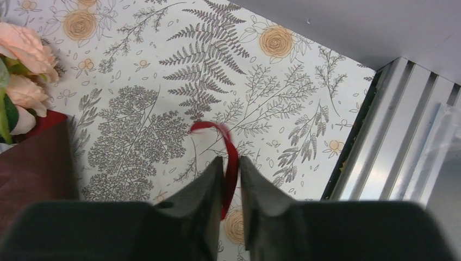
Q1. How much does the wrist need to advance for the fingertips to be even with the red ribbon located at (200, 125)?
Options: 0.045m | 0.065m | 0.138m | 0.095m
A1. 0.095m

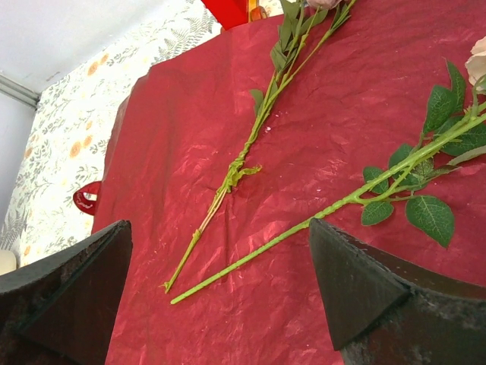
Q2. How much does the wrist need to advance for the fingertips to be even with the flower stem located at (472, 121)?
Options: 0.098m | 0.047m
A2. 0.098m

